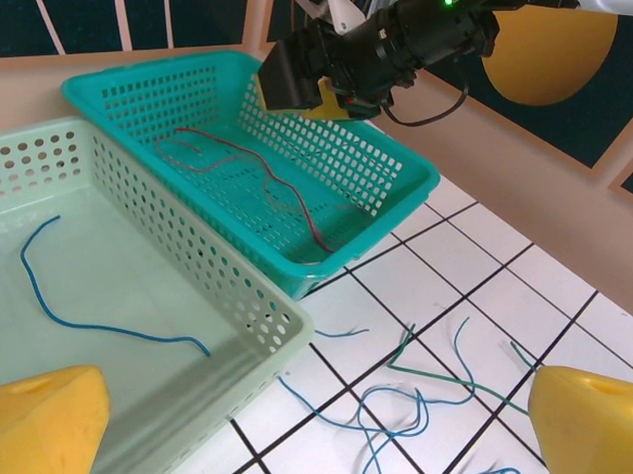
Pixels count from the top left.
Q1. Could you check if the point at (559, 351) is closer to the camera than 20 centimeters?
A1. no

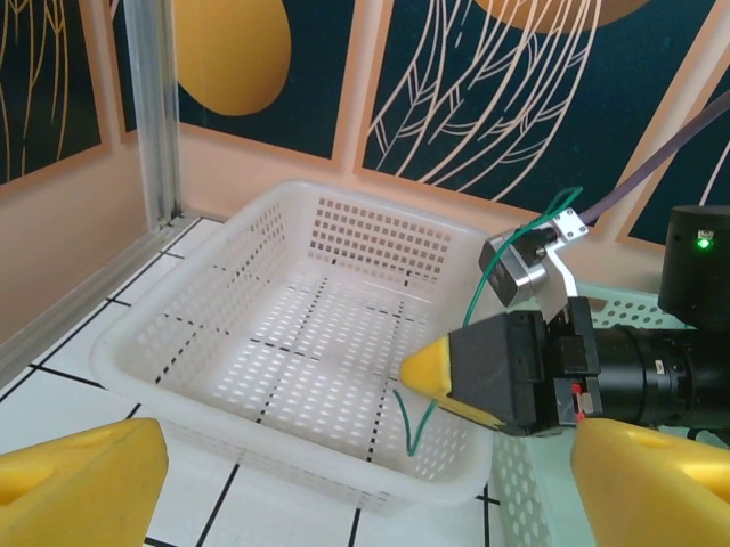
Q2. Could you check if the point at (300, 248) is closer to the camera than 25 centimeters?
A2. no

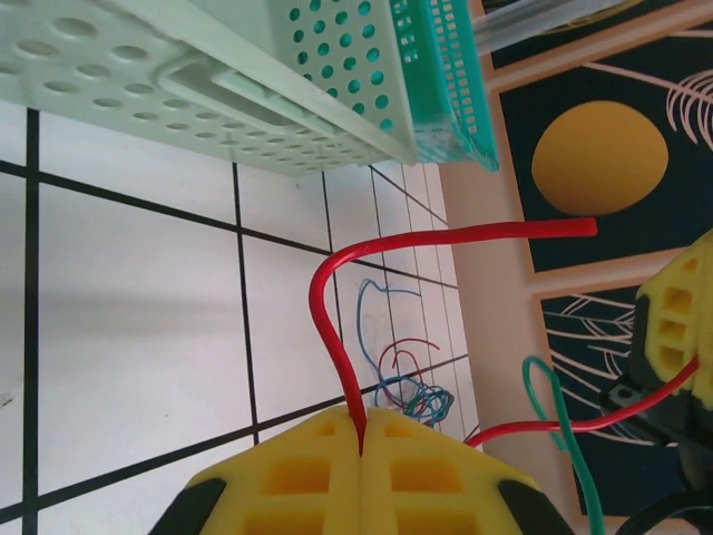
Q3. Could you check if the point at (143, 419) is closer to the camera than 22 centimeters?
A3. yes

